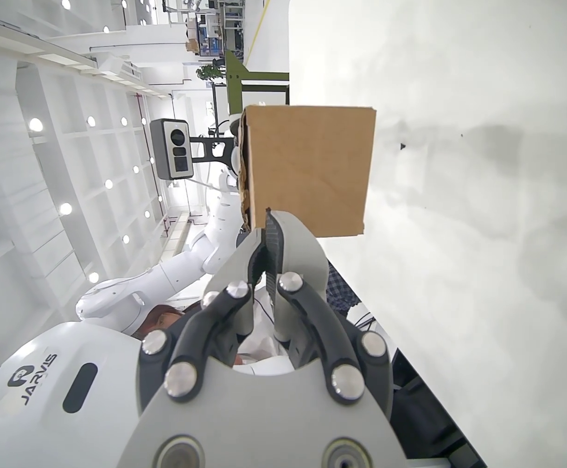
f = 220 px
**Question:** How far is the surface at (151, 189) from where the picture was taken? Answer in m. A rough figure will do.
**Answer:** 5.6 m

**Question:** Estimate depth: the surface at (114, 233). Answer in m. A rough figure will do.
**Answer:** 4.3 m

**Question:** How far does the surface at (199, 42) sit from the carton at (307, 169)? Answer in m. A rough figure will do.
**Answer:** 4.9 m

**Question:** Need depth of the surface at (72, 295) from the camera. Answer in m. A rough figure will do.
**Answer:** 3.4 m

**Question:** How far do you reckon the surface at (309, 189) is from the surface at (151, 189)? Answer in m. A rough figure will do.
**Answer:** 6.6 m

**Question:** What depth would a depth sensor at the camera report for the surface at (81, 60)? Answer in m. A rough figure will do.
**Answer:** 3.1 m

